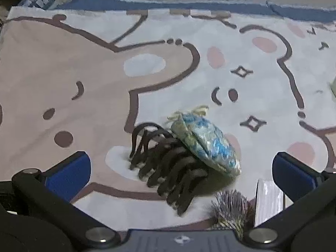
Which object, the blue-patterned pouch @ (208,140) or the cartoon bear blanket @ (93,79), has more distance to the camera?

Comparing the blue-patterned pouch @ (208,140) with the cartoon bear blanket @ (93,79), the object at greater depth is the cartoon bear blanket.

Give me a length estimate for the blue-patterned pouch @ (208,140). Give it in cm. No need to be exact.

The true length of the blue-patterned pouch @ (208,140), not its pixel size, is 8 centimetres.

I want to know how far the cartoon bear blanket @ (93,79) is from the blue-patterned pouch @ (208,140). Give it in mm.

The cartoon bear blanket @ (93,79) and the blue-patterned pouch @ (208,140) sit about 220 millimetres from each other.

